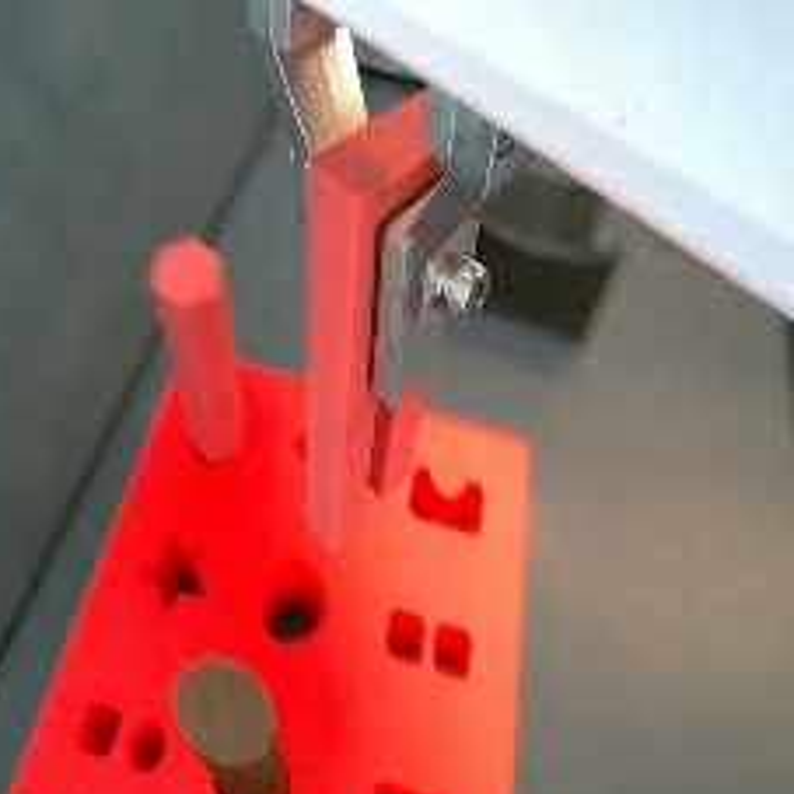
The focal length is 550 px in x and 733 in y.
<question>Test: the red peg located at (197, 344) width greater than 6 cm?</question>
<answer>no</answer>
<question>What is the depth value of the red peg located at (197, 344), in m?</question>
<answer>Its depth is about 0.27 m.</answer>
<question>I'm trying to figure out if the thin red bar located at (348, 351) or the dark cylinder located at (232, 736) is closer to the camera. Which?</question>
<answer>Pretty sure it's the thin red bar.</answer>
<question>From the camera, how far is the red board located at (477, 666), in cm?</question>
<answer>I'd estimate 28 cm.</answer>
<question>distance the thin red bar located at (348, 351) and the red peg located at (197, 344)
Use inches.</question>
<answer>The distance is about 6 in.</answer>
